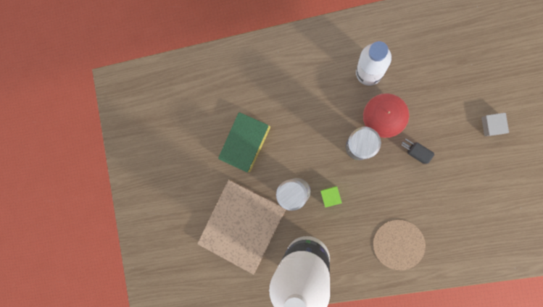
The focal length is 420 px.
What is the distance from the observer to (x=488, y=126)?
30.61 inches

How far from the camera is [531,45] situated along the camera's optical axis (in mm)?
797

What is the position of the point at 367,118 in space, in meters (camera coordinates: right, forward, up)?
(0.177, 0.774, 0.065)

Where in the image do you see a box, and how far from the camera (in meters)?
(241, 226), 0.837 meters

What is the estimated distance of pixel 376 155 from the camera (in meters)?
0.828

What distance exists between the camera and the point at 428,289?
0.805 m

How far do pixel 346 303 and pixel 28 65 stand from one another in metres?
1.749

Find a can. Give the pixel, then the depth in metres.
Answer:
(293, 193), 0.713 metres

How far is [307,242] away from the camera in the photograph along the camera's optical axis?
2.531ft

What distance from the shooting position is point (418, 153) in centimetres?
78.5

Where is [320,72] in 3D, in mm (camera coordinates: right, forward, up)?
(98, 849, 165)

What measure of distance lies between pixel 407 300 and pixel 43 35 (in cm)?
194.2

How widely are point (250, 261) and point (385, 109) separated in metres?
0.390

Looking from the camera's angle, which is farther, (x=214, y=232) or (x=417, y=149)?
(x=214, y=232)

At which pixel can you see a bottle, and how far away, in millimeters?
(373,63), 706 millimeters

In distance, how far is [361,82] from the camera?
83.7 cm

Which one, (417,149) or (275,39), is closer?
(417,149)

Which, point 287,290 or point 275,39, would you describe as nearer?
point 287,290

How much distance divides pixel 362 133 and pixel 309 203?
0.682 feet

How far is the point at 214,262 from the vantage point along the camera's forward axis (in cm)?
86.4
